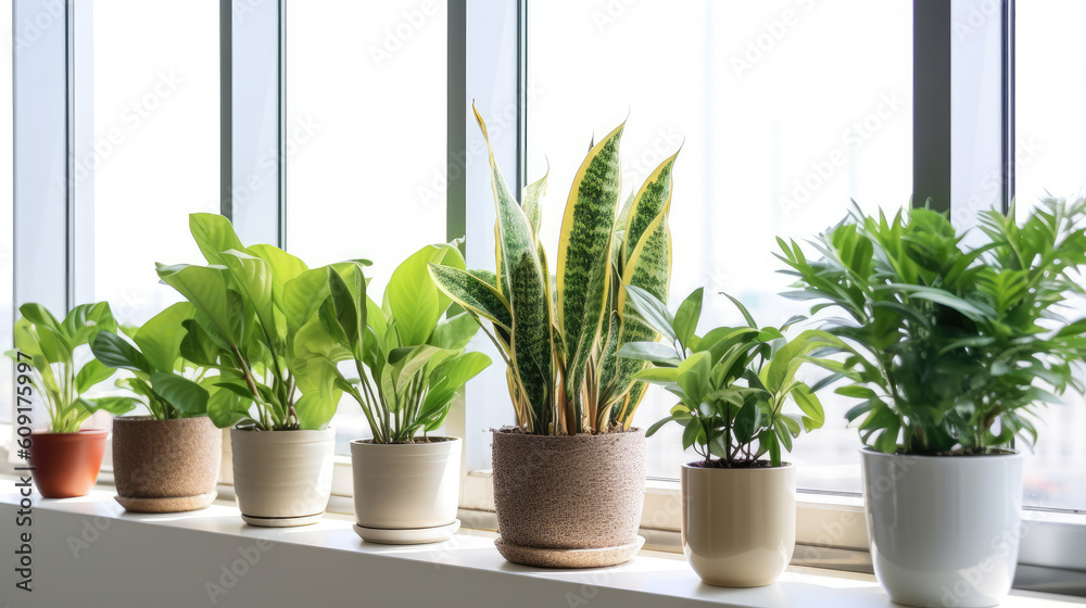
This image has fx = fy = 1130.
Seen from the camera, the white ceramic pot at (739, 523) lies at a depth of 1.14 metres.
Out of pixel (570, 130) and pixel (733, 491), the one further from the camera is pixel (570, 130).
The segment joining the potted plant at (570, 359) and the white ceramic pot at (739, 523) has a length of 0.25 metres.
From the viewpoint of this photo, pixel (654, 30) is 1.49 metres away.
Pixel (862, 289) sits 1.08 metres from the camera.
In this image, the depth of the potted plant at (570, 359) is roughly 1.24 metres.
The estimated depth of the terracotta pot at (569, 497) from the camera is 1.21 metres.
